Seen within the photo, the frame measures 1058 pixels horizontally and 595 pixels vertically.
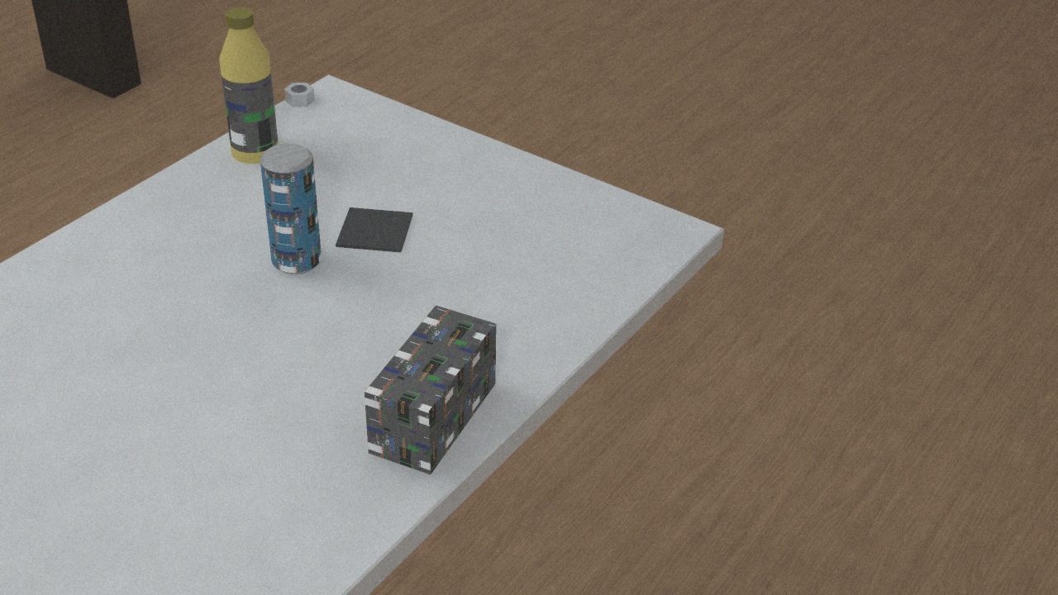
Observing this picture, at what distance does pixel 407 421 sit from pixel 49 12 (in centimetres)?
242.7

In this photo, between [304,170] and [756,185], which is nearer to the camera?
[304,170]

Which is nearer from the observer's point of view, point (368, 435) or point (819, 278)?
point (368, 435)

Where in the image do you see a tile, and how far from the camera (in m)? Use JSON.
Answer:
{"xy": [374, 230], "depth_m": 1.490}

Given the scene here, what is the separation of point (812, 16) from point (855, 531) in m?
1.907

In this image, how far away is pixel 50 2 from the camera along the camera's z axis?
3.191m

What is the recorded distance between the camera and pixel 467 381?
1.222m

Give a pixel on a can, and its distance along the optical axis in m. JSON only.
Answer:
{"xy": [291, 207], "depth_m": 1.373}

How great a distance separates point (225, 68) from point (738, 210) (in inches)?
63.94

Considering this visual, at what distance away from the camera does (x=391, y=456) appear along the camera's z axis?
1.208 m

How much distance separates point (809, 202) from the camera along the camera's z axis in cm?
297.1

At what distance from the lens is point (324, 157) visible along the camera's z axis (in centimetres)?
161.3

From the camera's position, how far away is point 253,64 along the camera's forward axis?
152.3cm

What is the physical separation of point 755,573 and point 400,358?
1102 millimetres

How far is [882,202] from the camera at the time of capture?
2979 mm

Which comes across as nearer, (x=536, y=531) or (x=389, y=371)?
(x=389, y=371)

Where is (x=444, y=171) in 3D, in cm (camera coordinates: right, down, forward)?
(-10.0, -14.9, 159.5)

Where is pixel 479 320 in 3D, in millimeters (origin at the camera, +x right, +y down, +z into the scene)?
(-46, 21, 1254)

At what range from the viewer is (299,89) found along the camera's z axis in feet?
5.642
